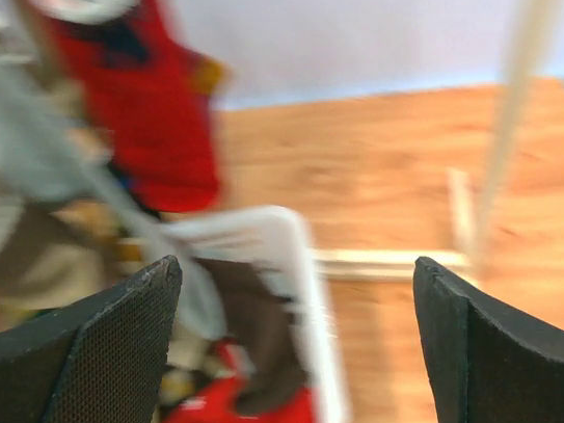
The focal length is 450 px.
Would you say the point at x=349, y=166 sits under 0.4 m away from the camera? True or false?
false
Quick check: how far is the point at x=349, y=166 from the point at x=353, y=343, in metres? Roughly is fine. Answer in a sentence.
The distance separating the point at x=349, y=166 and the point at x=353, y=343 is roughly 0.24 m.
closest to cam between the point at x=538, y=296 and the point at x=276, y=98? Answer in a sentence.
Checking the point at x=538, y=296 against the point at x=276, y=98, the one with less depth is the point at x=538, y=296.
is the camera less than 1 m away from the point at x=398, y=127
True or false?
true
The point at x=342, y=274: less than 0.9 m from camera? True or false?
true
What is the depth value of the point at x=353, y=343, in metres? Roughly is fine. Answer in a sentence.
Measured from the camera, the point at x=353, y=343 is 0.43 m away.
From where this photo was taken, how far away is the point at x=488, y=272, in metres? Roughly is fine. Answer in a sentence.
Looking through the camera, the point at x=488, y=272 is about 0.45 m away.
